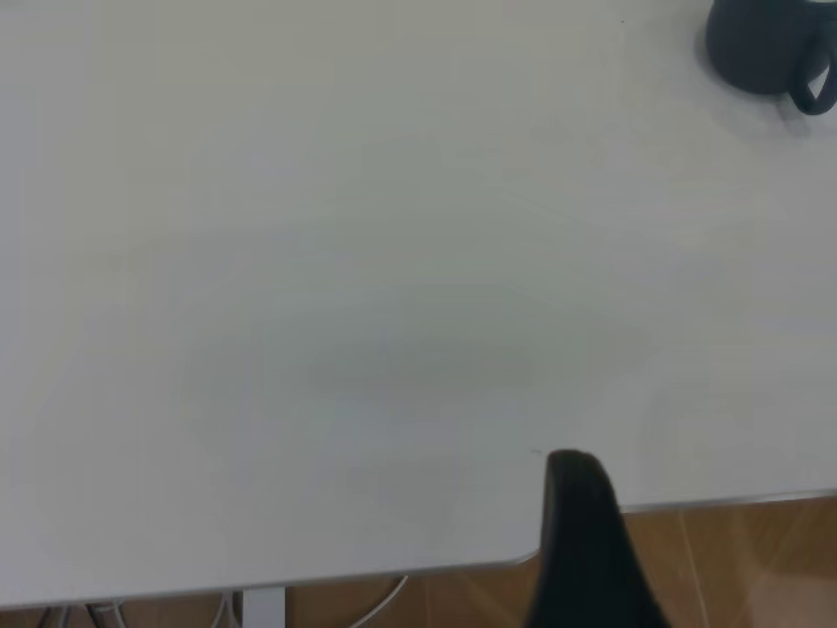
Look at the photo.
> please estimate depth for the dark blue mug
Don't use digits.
five hundred twenty millimetres
